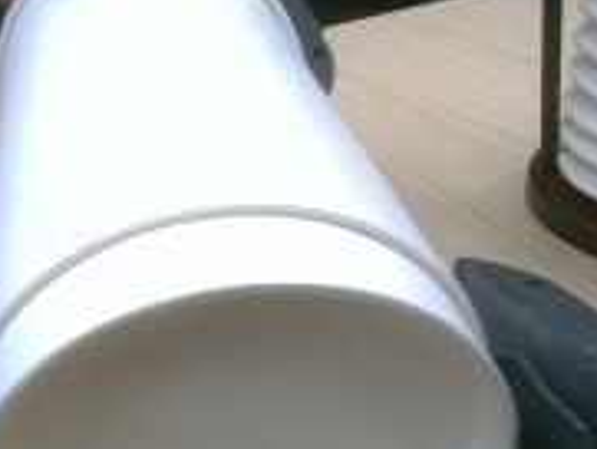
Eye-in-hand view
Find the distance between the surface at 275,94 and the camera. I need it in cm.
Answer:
roughly 9.5 cm
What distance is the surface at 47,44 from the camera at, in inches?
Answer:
roughly 4.9 in
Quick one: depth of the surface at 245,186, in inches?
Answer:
roughly 2.9 in
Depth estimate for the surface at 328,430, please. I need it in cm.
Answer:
roughly 7.6 cm
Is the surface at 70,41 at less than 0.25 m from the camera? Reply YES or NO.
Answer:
YES
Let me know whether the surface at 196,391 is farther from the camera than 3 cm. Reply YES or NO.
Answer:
YES
